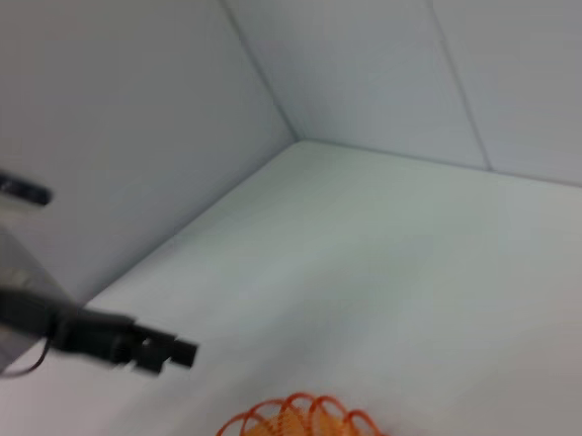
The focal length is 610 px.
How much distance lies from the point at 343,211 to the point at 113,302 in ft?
1.06

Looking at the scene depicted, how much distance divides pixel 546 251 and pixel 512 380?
0.12 metres

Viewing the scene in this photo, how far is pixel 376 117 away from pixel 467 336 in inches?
13.10

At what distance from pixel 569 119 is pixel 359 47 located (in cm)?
24.6

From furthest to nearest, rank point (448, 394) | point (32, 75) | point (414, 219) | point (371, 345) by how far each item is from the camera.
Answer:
point (32, 75) > point (414, 219) > point (371, 345) > point (448, 394)

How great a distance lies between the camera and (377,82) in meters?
0.66

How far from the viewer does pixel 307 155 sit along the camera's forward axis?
86.1 cm

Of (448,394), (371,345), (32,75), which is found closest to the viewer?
(448,394)

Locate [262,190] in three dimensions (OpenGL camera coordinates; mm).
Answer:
(-39, 38, -841)

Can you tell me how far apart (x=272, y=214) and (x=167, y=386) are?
0.857ft

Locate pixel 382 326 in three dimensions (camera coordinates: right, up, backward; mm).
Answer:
(74, -88, -497)

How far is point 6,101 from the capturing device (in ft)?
2.42

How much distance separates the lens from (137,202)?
84.0cm

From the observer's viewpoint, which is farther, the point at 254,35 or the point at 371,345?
the point at 254,35

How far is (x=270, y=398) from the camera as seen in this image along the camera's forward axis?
0.50m

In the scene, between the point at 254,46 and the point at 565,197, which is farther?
the point at 254,46

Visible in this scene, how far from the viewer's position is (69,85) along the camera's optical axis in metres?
0.77

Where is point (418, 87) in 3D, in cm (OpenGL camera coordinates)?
(12.6, 12.9, -60.2)

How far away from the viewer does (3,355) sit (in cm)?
110.3

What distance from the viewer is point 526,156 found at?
1.766 feet

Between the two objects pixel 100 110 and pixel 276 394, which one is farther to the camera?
pixel 100 110

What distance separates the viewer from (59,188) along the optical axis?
787 millimetres

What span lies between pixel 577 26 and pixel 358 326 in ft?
0.91
